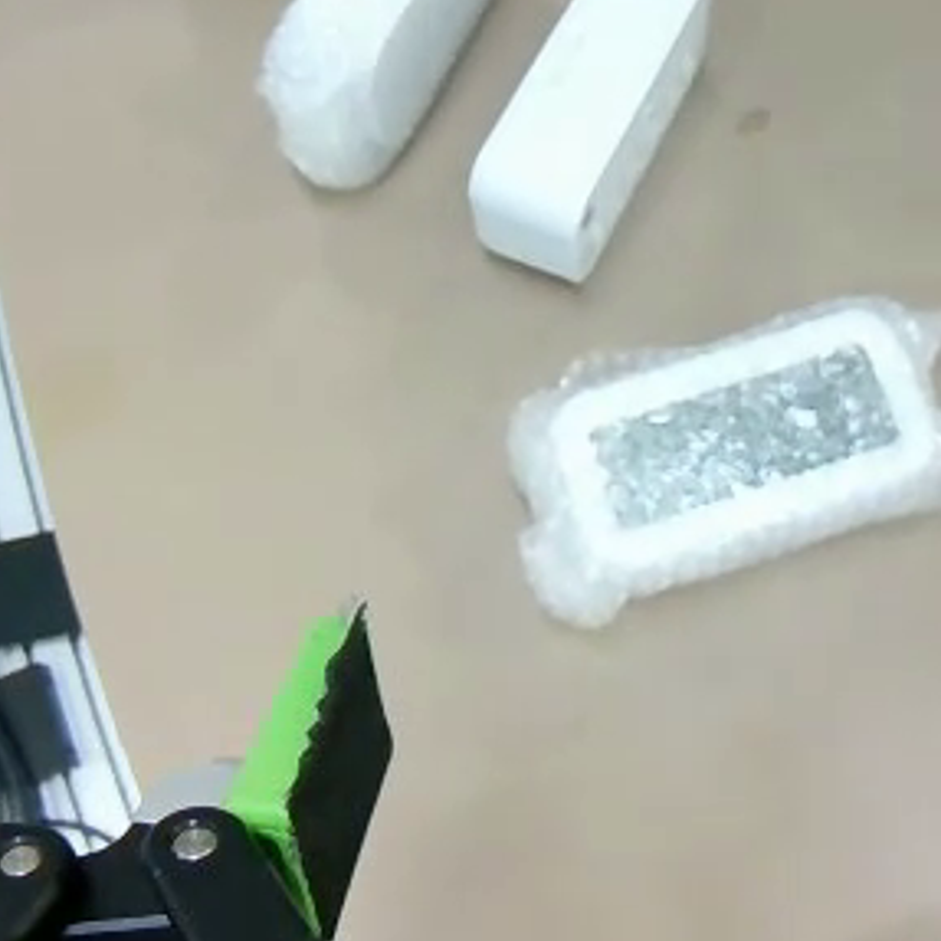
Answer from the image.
### Numbering them 1 and 2 from the right in this photo, which gets number 1, the bare white clock at column 591, row 116 or the bubble-wrapped clock at column 745, row 440?
the bubble-wrapped clock

### If the wrist camera rolled 180 degrees about its lens axis, on which side of the bubble-wrapped clock at column 745, row 440 would the bare white clock at column 591, row 116 appear, left or right?
right

### Trimming the image from the top edge downward, which of the bubble-wrapped clock at column 745, row 440 or the bare white clock at column 591, row 116 stays visible longer?
the bubble-wrapped clock

